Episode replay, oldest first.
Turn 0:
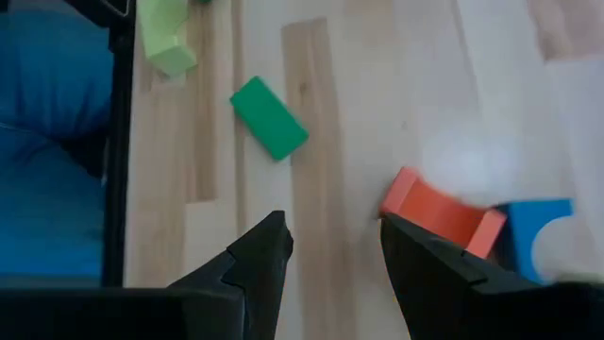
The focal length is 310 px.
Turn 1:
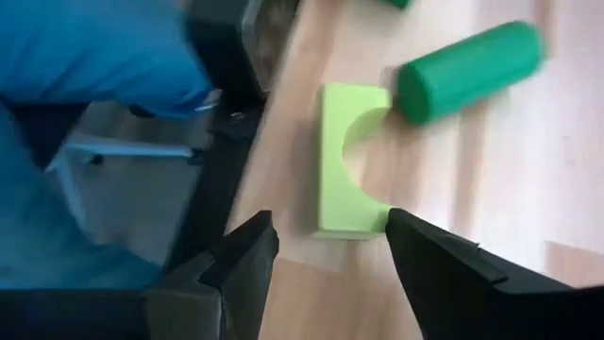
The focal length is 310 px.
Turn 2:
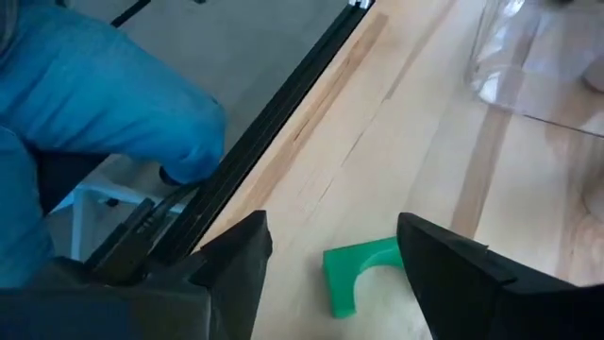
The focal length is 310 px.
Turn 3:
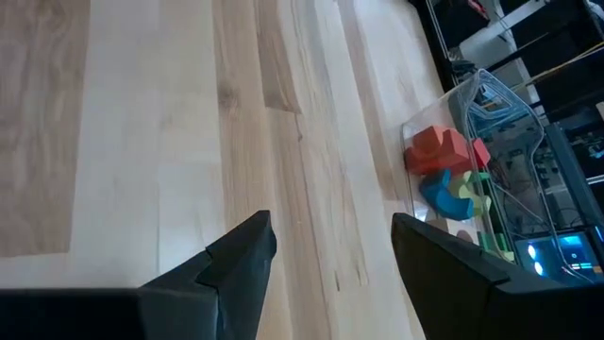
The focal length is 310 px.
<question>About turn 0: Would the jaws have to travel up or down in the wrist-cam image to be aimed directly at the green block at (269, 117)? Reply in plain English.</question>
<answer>In the camera picture, the vertical way to aim at the green block at (269, 117) is up.</answer>
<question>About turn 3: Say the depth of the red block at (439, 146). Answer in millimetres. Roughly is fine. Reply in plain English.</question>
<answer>The z-distance from the camera to the red block at (439, 146) is 348 millimetres.</answer>
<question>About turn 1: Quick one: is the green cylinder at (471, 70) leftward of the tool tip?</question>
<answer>No</answer>
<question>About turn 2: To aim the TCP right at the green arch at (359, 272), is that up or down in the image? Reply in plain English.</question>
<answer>Going by the hand-eye camera, the hand must shift toward the green arch at (359, 272) down.</answer>
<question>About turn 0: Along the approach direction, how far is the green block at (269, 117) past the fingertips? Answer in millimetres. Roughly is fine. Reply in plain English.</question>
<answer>Depth-wise, along the approach, the green block at (269, 117) lies in front of the fingers by 123 millimetres.</answer>
